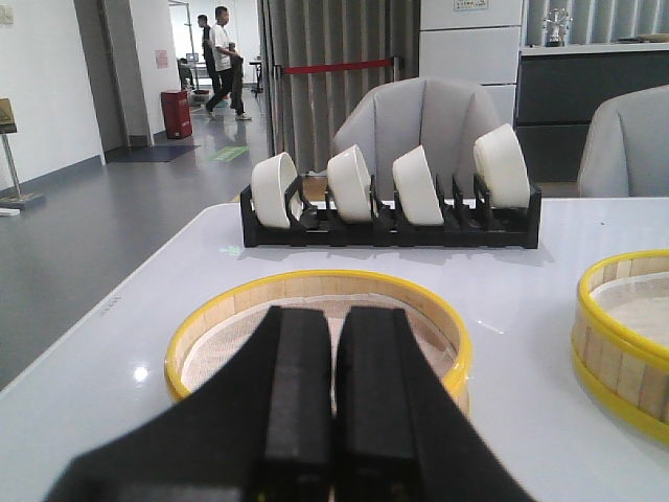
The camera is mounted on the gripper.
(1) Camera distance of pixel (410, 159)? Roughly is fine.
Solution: It's 70 centimetres away.
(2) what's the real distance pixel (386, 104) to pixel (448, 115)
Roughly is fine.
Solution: Roughly 20 centimetres.
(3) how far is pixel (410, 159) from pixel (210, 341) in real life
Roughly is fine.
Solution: Roughly 39 centimetres in a straight line.
